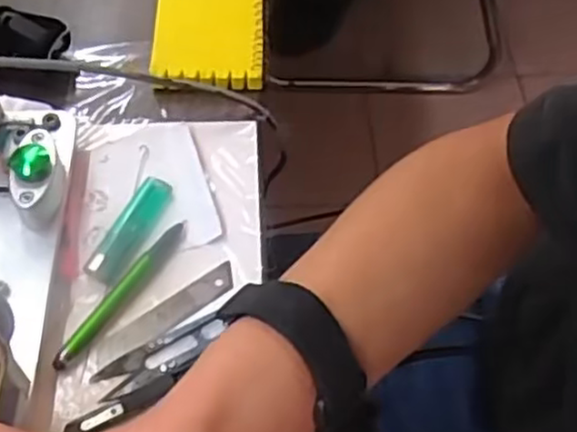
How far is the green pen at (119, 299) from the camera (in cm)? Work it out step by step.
Edge pixels: (183, 225), (53, 367)
True span across the view ≈ 11.6 cm
Span in pixels = √((183 - 53)² + (367 - 225)²) = 193 px
Focal length ≈ 720 px
Depth = focal length · true span / span in pixels = 720 · 11.6 / 193 = 43.3 cm
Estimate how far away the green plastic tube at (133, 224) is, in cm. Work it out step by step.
Edge pixels: (165, 181), (96, 279)
True span across the view ≈ 7.6 cm
Span in pixels = √((165 - 96)² + (279 - 181)²) = 120 px
Depth = focal length · true span / span in pixels = 720 · 7.6 / 120 = 45.6 cm
